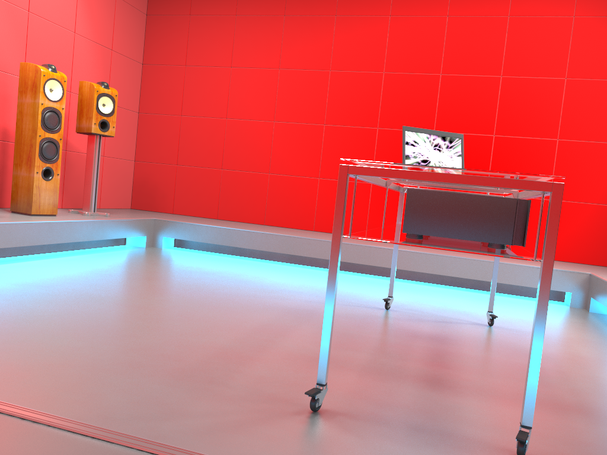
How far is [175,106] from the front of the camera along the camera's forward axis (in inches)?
210

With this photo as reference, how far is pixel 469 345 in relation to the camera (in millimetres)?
2315

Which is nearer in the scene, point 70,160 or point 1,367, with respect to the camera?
point 1,367

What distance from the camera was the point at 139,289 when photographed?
2.77 m

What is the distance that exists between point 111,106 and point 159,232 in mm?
1101

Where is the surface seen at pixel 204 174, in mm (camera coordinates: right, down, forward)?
(-994, -531, 5264)

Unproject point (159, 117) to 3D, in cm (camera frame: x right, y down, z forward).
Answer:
(-148, -113, 539)

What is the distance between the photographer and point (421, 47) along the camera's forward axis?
4627 millimetres

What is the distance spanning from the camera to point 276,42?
5006mm

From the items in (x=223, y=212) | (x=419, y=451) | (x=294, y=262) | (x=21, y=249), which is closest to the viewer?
(x=419, y=451)

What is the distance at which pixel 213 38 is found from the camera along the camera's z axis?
5.19 metres

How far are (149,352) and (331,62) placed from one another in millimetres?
3732

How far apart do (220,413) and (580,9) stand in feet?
14.5

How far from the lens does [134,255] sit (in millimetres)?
3979

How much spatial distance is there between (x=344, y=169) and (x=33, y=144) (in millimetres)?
2941

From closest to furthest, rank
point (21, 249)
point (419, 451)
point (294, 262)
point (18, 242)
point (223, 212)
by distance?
point (419, 451), point (18, 242), point (21, 249), point (294, 262), point (223, 212)

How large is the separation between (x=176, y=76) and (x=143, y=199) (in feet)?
4.29

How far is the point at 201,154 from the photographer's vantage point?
5.27 m

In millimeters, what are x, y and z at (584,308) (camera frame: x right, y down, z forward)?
(1928, 559, 3604)

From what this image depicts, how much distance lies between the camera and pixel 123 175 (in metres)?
5.32

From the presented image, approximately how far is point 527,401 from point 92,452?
105 cm

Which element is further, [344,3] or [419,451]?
[344,3]

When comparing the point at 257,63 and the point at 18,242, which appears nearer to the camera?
the point at 18,242
